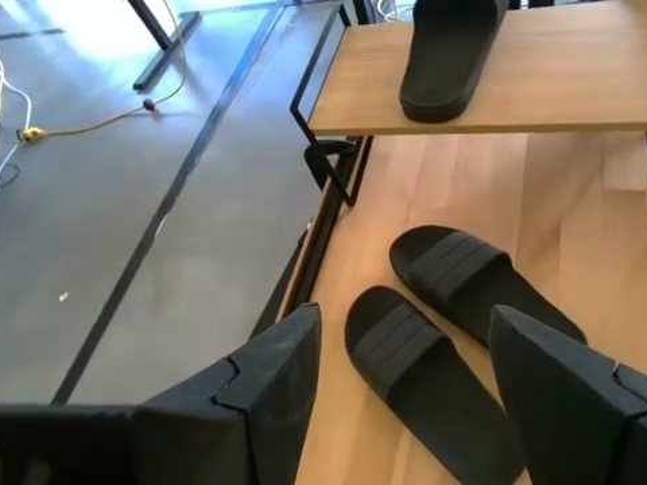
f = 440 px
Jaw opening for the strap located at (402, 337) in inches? approx. 3.3 inches
